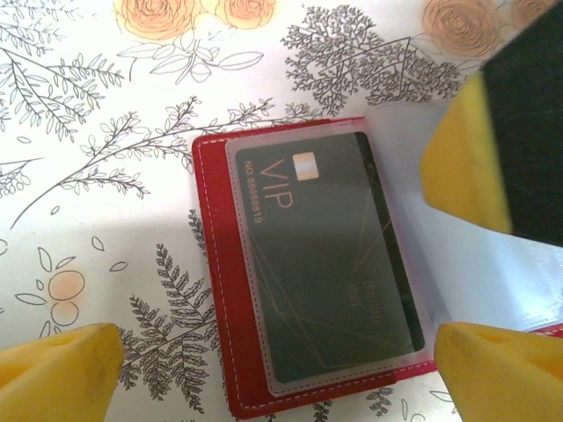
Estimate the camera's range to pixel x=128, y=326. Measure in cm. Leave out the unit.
12.4

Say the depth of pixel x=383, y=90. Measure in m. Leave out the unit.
0.156

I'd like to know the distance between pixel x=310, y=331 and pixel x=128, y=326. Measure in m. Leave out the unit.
0.066

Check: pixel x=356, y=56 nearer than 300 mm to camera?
yes

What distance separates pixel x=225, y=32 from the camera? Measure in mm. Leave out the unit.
158

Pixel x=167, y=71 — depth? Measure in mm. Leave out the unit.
151

